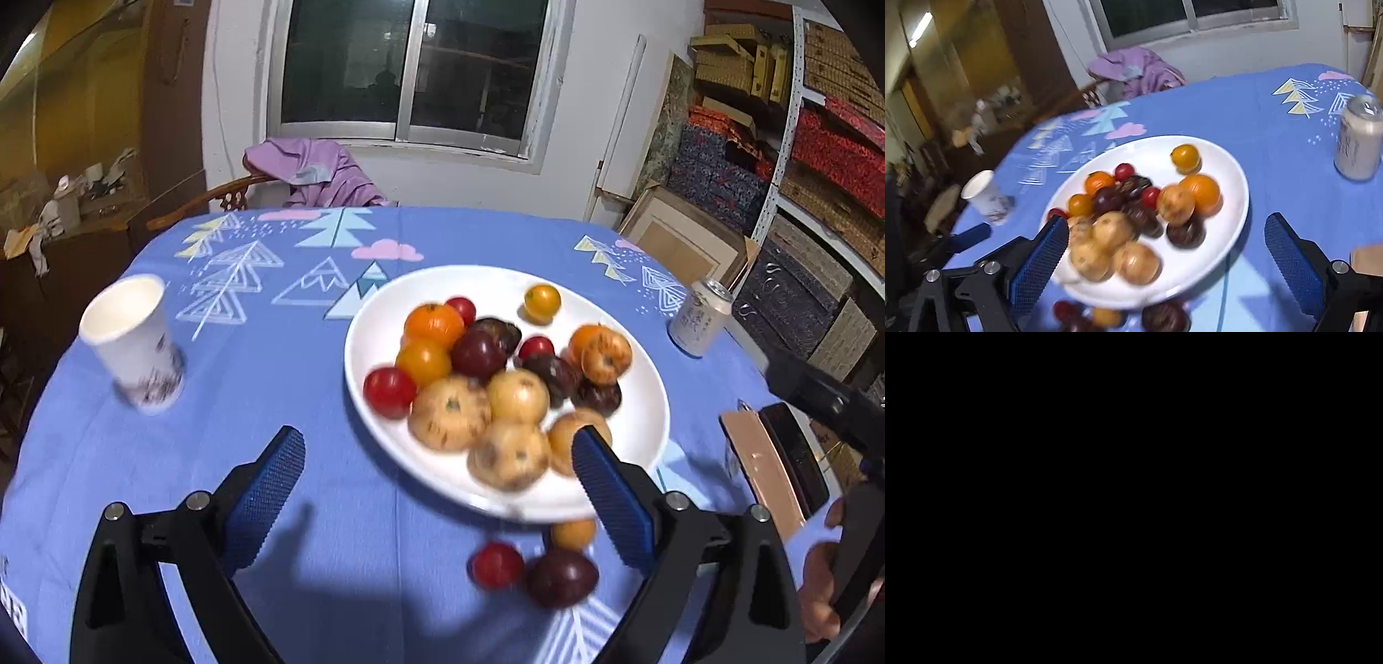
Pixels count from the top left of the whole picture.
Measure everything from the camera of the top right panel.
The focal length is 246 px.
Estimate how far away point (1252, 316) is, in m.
0.17
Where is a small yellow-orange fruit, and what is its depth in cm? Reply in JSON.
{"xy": [1185, 157], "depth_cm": 31.4}
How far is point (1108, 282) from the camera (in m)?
0.22
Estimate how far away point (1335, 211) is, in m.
0.22
